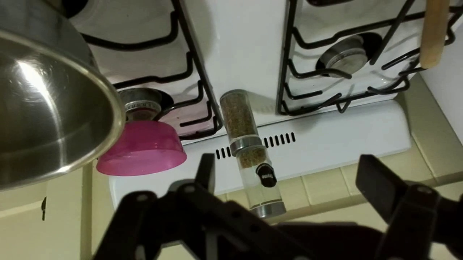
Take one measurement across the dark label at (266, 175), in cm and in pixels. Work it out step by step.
Physical size ≈ 3.2 cm
Opposite edges: (261, 164), (272, 186)
Apparent size = √((272 − 261)² + (186 − 164)²) = 25 px
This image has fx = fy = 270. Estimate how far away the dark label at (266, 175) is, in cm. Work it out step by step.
Distance = focal length × physical size / apparent size = 270 × 3.2 / 25 = 34.6 cm
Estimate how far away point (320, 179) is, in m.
0.550
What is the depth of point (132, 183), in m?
0.536
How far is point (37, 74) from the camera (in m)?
0.220
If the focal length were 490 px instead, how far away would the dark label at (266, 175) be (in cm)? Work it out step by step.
Distance = focal length × physical size / apparent size = 490 × 3.2 / 25 = 62.7 cm
